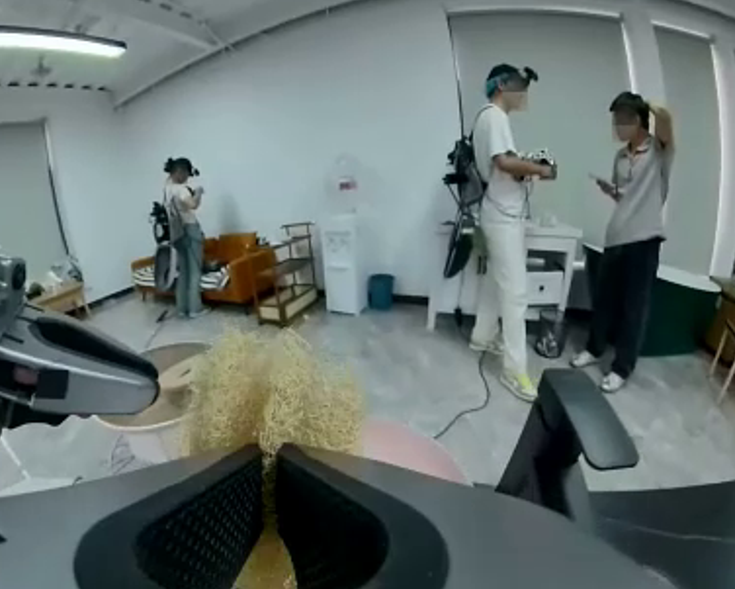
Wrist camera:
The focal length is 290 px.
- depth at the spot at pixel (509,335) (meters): 1.643
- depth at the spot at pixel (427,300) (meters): 2.676
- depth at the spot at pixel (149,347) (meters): 1.921
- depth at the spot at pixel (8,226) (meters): 1.585
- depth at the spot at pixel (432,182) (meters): 2.352
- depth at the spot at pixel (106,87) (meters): 2.172
